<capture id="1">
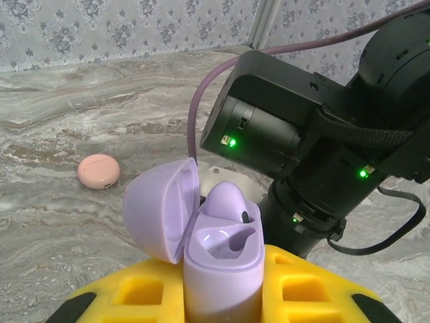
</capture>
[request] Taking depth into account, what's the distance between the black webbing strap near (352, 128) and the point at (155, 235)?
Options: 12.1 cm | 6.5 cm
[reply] 12.1 cm
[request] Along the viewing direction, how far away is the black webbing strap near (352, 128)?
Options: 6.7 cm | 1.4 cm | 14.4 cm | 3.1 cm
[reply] 14.4 cm
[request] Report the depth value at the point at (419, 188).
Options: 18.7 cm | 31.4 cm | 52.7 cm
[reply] 52.7 cm
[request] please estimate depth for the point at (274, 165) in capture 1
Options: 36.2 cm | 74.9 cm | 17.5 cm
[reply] 17.5 cm
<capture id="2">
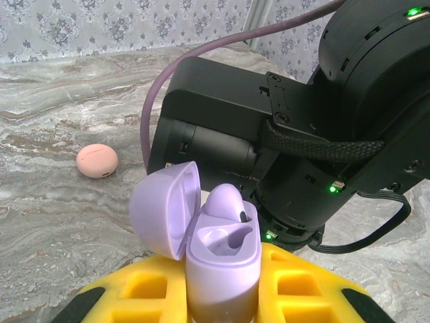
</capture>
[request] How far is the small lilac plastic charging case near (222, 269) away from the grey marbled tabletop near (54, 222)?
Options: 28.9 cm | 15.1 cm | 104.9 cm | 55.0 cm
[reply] 28.9 cm
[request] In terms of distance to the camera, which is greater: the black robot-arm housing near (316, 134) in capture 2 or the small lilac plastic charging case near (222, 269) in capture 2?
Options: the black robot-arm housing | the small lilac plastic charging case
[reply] the black robot-arm housing
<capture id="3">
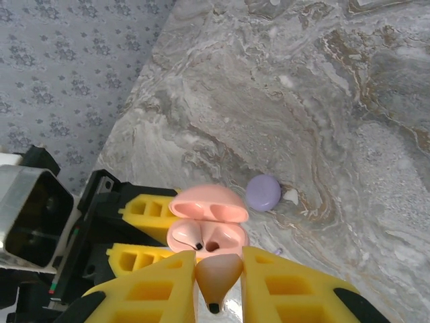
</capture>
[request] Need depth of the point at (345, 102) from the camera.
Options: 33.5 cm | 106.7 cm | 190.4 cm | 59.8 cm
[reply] 33.5 cm
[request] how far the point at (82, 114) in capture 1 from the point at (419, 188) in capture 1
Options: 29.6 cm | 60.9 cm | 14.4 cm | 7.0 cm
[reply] 60.9 cm
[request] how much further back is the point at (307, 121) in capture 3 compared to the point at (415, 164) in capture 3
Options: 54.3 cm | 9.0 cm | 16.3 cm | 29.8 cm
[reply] 9.0 cm
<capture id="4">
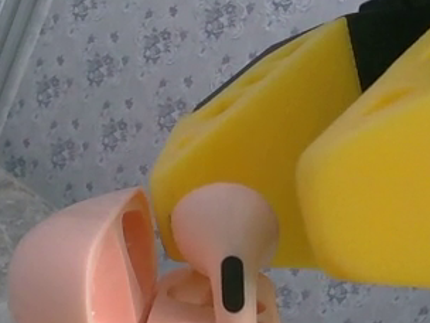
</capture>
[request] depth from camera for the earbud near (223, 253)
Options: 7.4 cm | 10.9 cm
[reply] 7.4 cm
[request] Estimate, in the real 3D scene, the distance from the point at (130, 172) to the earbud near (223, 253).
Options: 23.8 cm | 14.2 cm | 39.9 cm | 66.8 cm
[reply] 66.8 cm
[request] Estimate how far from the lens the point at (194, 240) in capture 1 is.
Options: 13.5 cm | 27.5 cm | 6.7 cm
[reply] 6.7 cm
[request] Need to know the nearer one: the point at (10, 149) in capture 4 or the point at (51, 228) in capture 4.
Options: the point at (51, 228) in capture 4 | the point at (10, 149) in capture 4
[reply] the point at (51, 228) in capture 4
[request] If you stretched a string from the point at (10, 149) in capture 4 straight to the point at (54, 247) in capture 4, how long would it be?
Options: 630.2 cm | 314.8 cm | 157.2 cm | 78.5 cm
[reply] 78.5 cm
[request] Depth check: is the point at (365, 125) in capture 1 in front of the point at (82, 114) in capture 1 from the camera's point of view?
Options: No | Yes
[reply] Yes
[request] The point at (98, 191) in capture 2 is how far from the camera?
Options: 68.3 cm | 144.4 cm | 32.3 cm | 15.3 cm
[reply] 32.3 cm
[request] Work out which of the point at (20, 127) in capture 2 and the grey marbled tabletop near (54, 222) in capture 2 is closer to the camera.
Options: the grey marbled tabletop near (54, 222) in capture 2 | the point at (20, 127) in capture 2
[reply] the grey marbled tabletop near (54, 222) in capture 2
